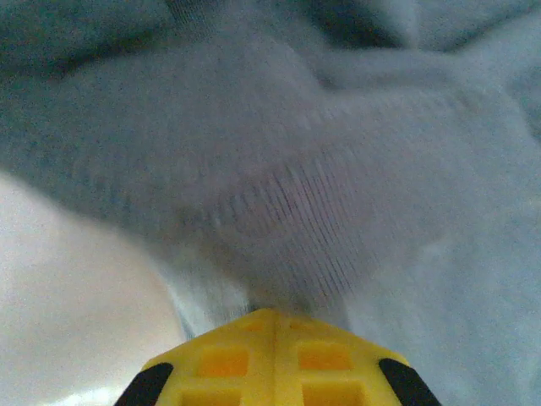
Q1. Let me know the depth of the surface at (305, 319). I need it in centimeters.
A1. 8.3 centimeters

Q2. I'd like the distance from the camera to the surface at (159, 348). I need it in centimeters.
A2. 10.4 centimeters

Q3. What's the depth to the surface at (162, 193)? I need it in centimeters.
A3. 8.1 centimeters

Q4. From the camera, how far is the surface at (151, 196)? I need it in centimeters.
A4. 8.1 centimeters

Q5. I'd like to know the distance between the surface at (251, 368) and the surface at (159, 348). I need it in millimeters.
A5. 54 millimeters

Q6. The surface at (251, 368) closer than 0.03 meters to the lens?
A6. no

